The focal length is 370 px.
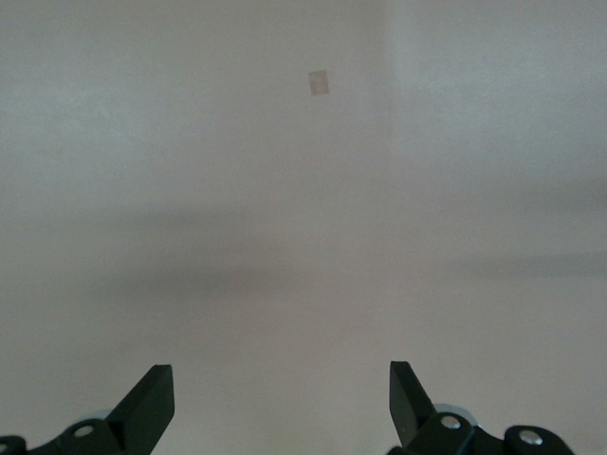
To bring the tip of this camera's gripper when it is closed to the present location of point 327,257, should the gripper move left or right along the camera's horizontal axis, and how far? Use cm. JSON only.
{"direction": "right", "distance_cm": 4.1}

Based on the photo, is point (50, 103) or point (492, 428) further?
point (492, 428)

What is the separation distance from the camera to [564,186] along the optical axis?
0.494 metres

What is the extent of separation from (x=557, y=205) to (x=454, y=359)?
268mm

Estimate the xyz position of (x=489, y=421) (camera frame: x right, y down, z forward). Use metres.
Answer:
(0.294, 0.304, 0.584)

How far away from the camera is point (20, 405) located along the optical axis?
60.7cm

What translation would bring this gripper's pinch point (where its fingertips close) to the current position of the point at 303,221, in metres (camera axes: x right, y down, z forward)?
(0.007, -0.077, 0.354)

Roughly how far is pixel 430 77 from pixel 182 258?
16.53 inches

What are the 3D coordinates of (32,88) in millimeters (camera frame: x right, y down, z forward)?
(-366, -191, 487)

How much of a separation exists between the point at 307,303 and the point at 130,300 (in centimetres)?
27.0

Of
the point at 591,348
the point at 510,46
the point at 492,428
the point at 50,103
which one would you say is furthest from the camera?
the point at 492,428

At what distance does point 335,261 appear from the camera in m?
0.530

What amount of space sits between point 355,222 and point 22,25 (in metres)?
0.502

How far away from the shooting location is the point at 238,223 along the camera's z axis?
52.2 centimetres

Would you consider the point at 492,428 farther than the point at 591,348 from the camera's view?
Yes

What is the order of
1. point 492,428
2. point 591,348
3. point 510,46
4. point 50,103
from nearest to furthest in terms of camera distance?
point 510,46, point 50,103, point 591,348, point 492,428

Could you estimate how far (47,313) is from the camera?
0.566 m

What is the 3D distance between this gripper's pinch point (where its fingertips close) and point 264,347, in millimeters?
423

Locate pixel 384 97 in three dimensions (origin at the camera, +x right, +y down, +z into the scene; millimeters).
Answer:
(101, -175, 475)

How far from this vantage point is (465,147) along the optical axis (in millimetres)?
487

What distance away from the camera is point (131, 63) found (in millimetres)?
476

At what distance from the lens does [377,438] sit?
59.9cm

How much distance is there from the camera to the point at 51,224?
20.93 inches

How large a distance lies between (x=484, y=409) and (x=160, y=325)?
525 millimetres

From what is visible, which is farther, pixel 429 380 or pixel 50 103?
pixel 429 380

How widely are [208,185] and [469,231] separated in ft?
1.219

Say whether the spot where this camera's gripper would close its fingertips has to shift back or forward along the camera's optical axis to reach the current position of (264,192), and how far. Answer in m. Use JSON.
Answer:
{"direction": "forward", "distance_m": 0.346}
